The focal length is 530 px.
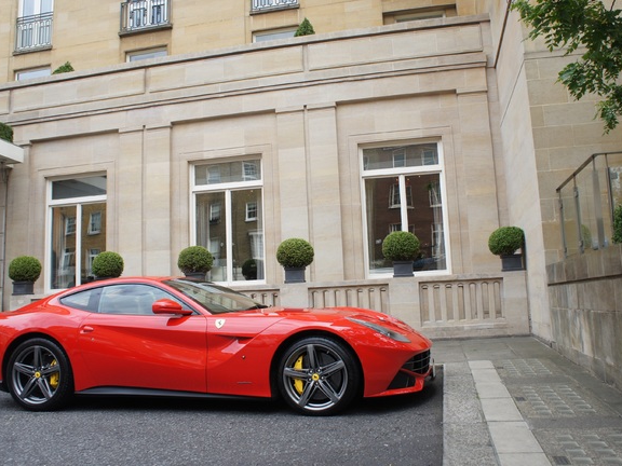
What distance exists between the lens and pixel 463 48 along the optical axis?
38.6ft

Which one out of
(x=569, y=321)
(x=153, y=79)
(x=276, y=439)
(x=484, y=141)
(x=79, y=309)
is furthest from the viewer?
(x=153, y=79)

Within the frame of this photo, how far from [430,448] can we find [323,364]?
4.05 feet

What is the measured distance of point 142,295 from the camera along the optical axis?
5458 millimetres

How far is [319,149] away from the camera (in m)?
12.1

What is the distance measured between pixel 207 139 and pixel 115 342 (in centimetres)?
862

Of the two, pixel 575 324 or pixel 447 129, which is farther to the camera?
pixel 447 129

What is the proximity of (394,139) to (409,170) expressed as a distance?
0.79m

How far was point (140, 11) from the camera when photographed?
1706cm

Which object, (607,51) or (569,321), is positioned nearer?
(607,51)

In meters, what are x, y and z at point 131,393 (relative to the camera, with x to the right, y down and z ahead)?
(-1.69, 1.51, 5.04)

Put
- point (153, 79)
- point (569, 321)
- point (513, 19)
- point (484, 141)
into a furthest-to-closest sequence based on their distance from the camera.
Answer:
1. point (153, 79)
2. point (484, 141)
3. point (513, 19)
4. point (569, 321)

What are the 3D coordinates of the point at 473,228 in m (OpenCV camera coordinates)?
(3.46, -0.10, 11.22)

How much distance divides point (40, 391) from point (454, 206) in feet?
28.8

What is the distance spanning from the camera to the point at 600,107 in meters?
5.62

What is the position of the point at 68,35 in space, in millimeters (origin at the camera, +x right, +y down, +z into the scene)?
(-7891, -6454, 17479)

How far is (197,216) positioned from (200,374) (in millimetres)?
8630

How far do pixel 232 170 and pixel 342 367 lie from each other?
918 cm

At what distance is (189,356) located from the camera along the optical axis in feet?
16.1

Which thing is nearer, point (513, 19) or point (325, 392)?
point (325, 392)

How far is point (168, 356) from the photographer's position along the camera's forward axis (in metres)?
4.95

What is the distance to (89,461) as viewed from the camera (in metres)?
3.77

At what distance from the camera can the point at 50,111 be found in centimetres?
1405
